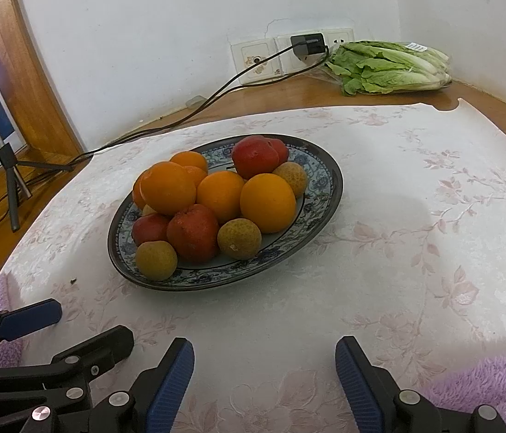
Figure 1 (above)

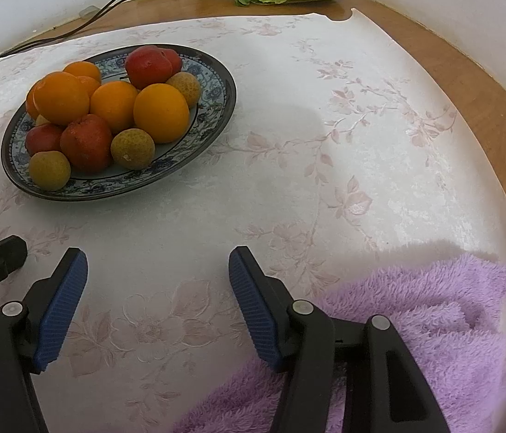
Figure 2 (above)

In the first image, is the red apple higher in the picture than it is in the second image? No.
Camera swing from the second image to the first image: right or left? Left.
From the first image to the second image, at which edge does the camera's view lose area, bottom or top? Top.
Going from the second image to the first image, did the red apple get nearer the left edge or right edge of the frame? Right edge.
